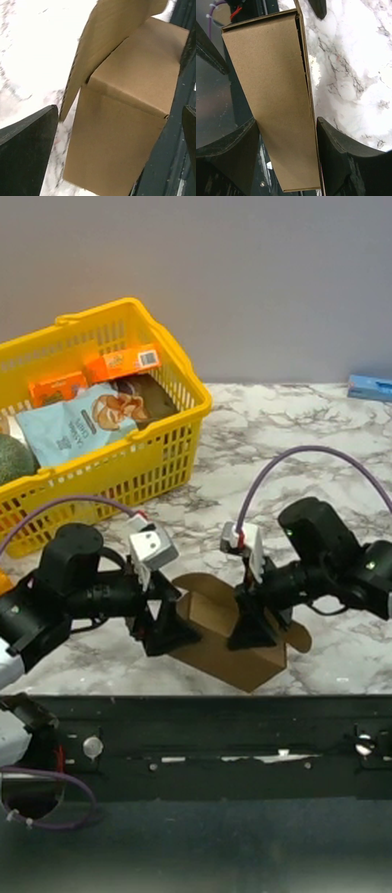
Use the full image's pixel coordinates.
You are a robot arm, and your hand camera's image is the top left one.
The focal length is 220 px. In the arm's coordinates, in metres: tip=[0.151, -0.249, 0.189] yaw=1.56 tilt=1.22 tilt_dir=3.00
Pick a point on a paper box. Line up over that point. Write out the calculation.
Paper box: pixel (127, 113)
Going straight down, the gripper lands at: (119, 110)
Offset right in the picture ~ -0.002 m
Offset up in the picture ~ -0.006 m
Picture right, in the arm's axes = (cos(yaw), sin(yaw)) = (cos(1.56), sin(1.56)) = (0.011, 1.000)
Picture up, in the arm's axes = (-sin(yaw), cos(yaw)) = (-1.000, 0.011)
Move = offset right * picture right + offset up * picture up = -0.002 * (0.011, 1.000) + (-0.006) * (-1.000, 0.011) = (0.006, -0.002) m
Goal = tip + move = (0.151, -0.249) + (0.006, -0.002) = (0.157, -0.251) m
Length of the move = sqrt(0.006**2 + (-0.002)**2) = 0.006 m
Lined up before moving (within 0.02 m)? 0.006 < 0.02, so yes
